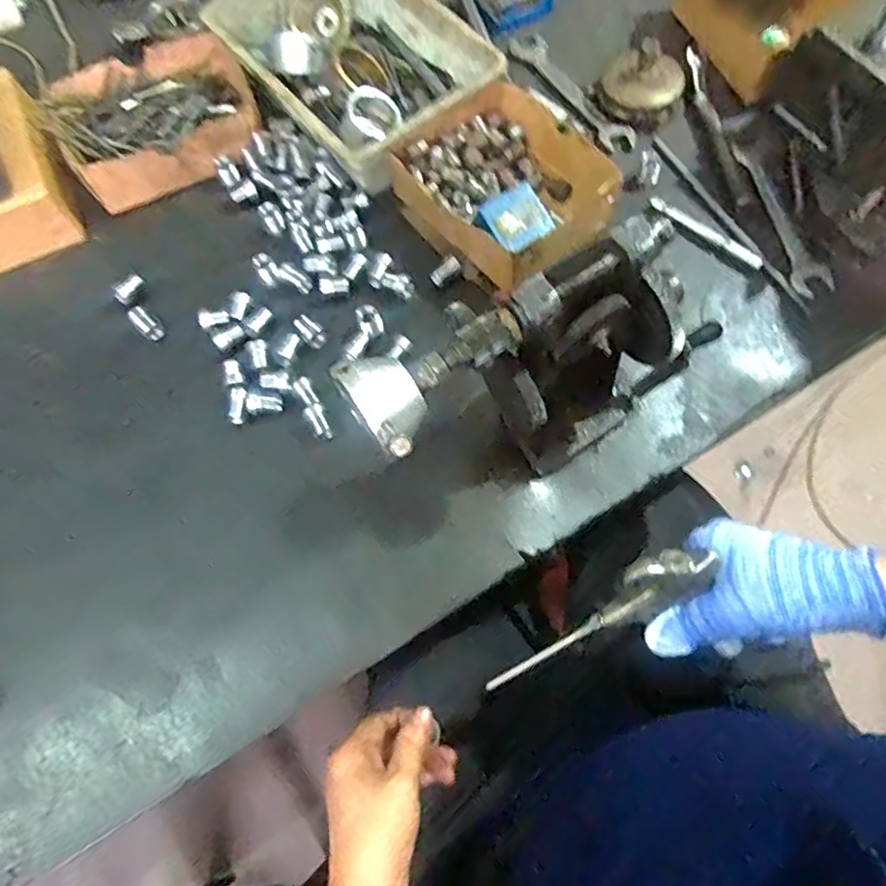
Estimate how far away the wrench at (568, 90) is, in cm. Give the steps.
Edge pixels: (515, 38), (632, 151)
True size parallel to the image plane ≈ 16.0 cm
Size in the image = √((632 − 515)² + (151 − 38)²) = 163 px
Focal length ≈ 620 px
Depth = focal length × true size / size in the image = 620 × 16.0 / 163 = 60.9 cm
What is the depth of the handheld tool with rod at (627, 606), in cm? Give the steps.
Edge pixels: (486, 683), (719, 566)
True size parallel to the image plane ≈ 16.4 cm
Size in the image = √((719 − 486)² + (683 − 566)²) = 261 px
Depth = focal length × true size / size in the image = 620 × 16.4 / 261 = 39.0 cm
